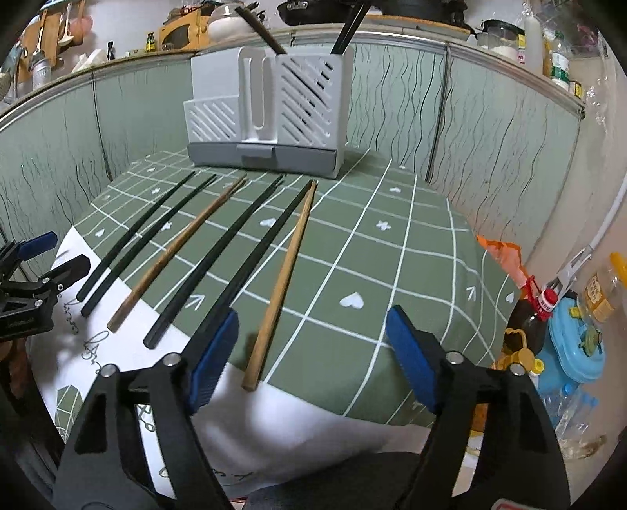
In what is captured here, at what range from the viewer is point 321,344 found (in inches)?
5.21

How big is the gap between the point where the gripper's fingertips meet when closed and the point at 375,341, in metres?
0.042

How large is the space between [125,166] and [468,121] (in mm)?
1060

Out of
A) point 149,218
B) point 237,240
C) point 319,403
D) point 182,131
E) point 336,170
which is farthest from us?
point 182,131

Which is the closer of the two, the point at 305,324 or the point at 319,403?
the point at 319,403

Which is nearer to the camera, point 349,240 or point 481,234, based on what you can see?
point 349,240

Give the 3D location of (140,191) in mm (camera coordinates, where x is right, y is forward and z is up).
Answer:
(-248, 280, 87)

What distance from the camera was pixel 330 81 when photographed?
0.224 meters

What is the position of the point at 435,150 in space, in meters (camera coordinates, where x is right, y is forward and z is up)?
(0.334, 0.546, 0.271)

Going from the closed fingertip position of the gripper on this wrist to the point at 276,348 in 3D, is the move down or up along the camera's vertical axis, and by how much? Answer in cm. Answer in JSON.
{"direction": "down", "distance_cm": 1.9}

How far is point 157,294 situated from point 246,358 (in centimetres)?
8.8

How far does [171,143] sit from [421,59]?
0.907 metres

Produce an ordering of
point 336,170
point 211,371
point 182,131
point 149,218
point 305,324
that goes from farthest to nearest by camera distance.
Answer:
point 182,131 → point 336,170 → point 149,218 → point 305,324 → point 211,371

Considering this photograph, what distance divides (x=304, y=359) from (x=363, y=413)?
1.79 inches

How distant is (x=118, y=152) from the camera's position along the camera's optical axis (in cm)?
56.8

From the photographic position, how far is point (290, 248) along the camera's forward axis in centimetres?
19.2

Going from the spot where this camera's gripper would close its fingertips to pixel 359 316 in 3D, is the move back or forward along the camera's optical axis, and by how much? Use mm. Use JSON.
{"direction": "forward", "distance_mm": 19}

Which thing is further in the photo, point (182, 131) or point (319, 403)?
point (182, 131)

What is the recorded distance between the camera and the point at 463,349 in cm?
15.6

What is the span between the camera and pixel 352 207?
0.251 metres

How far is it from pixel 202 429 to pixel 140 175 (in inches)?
16.01

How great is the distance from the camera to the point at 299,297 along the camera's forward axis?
0.158 meters

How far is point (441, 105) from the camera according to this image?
1.533 ft

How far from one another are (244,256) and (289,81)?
212mm

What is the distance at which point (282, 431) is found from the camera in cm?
9.5

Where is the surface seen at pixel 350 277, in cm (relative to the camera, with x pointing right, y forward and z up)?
(2.9, 17.4, -2.0)

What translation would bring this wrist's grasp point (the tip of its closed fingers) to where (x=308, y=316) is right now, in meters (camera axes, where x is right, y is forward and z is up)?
(-0.003, 0.018, -0.004)
